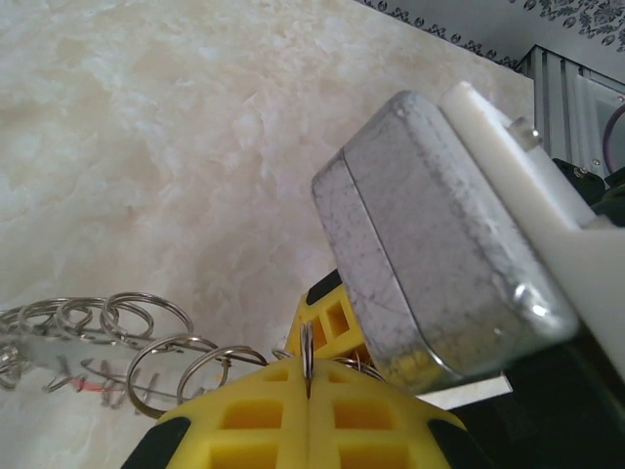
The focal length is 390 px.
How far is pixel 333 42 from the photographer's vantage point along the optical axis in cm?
44.3

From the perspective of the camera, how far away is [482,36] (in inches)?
21.68

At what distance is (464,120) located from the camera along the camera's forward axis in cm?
5.3

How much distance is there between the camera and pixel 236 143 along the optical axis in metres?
0.350

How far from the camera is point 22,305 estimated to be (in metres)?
0.252

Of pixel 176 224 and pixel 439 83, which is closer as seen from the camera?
pixel 176 224

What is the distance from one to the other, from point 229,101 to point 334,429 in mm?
356

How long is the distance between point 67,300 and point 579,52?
0.679 m

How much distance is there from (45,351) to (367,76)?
1.296 feet

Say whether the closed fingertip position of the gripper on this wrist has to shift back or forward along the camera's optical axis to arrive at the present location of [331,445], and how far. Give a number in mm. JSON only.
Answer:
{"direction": "back", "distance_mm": 36}

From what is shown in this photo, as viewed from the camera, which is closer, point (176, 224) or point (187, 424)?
point (187, 424)

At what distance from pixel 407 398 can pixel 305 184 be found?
0.290 metres

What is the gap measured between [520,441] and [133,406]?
23.2cm

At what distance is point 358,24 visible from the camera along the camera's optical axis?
46.9 centimetres

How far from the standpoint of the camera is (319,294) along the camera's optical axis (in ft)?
0.457

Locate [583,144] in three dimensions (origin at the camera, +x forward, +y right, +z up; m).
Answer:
(0.473, 0.345, 0.116)

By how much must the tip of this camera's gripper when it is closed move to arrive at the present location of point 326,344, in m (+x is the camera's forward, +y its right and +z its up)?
(0.041, 0.006, -0.003)

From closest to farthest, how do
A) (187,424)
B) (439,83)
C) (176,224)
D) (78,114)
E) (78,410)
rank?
1. (187,424)
2. (78,410)
3. (176,224)
4. (78,114)
5. (439,83)

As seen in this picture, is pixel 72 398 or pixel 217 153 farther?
pixel 217 153

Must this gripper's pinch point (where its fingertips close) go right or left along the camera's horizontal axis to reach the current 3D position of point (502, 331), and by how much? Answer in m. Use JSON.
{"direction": "right", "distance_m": 0.022}

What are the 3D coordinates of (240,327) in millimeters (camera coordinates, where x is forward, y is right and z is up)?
(281, -48, -66)

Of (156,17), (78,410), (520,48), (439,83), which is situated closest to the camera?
(78,410)

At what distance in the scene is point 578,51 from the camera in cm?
53.0

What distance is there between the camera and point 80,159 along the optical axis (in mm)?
307

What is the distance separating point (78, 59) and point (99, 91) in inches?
1.66

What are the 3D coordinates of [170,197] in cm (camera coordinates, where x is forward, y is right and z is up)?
(31.2, -11.0, 3.2)

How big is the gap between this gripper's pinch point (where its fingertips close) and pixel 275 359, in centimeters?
19.3
